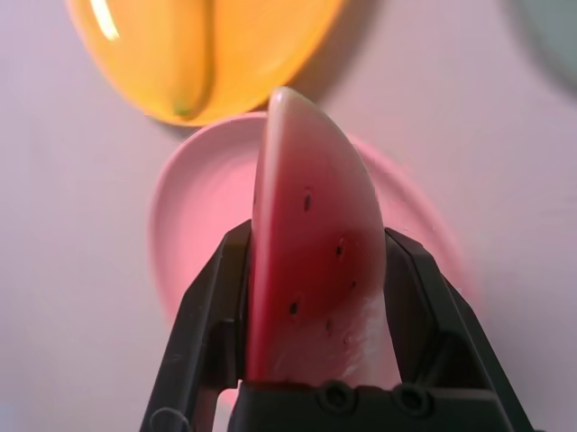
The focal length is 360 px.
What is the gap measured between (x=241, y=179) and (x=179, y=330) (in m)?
0.115

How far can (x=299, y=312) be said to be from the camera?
0.271ft

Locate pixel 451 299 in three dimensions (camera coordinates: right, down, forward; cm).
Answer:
(4.0, 2.0, 8.7)

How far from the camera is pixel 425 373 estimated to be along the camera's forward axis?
0.278 ft

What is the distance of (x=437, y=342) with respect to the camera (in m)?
0.080

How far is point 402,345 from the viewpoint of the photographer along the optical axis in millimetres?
96

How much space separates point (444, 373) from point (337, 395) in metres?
0.036

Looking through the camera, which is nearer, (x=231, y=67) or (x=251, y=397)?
(x=251, y=397)

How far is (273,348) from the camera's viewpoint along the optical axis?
0.260 feet

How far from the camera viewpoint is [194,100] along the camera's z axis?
0.614 feet

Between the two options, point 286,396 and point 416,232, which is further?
point 416,232

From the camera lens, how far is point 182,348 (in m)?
0.074

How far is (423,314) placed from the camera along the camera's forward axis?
8.5 centimetres

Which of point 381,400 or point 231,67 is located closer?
point 381,400

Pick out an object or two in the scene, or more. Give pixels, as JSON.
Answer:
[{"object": "watermelon wedge", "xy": [315, 243]}]

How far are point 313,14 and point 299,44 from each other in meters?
0.013

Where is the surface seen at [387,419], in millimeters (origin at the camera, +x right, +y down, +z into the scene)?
(16, 32, 56)
